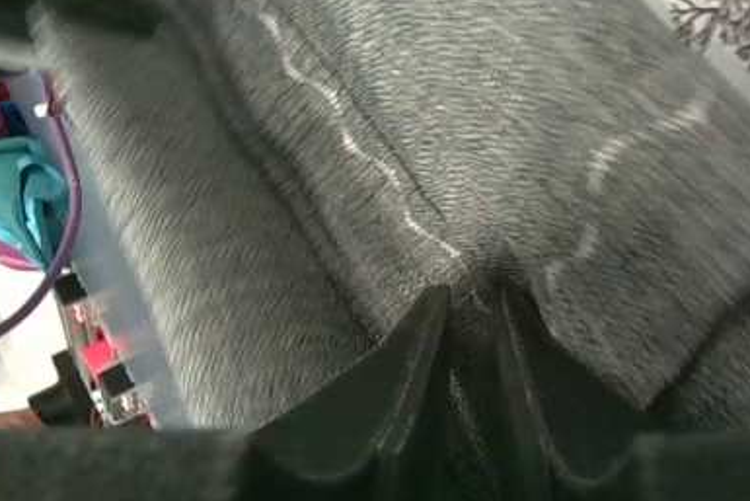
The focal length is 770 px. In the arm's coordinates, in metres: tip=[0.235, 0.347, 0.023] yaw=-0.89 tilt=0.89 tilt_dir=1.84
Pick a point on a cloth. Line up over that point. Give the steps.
Cloth: pixel (402, 88)
Spot straight below the gripper: (514, 277)
Offset right in the picture ≈ -0.010 m
Offset up in the picture ≈ 0.043 m
Picture right, in the arm's axes = (cos(yaw), sin(yaw)) = (cos(-0.89), sin(-0.89)) = (0.629, -0.777)
Picture up, in the arm's axes = (-sin(yaw), cos(yaw)) = (0.777, 0.629)
Move = offset right × picture right + offset up × picture up = -0.010 × (0.629, -0.777) + 0.043 × (0.777, 0.629) = (0.027, 0.035) m
Goal = tip + move = (0.235, 0.347) + (0.027, 0.035) = (0.262, 0.382) m
Length of the move = √(0.027² + 0.035²) = 0.044 m
Lined up before moving (within 0.02 m)? 0.044 ≥ 0.02, so no
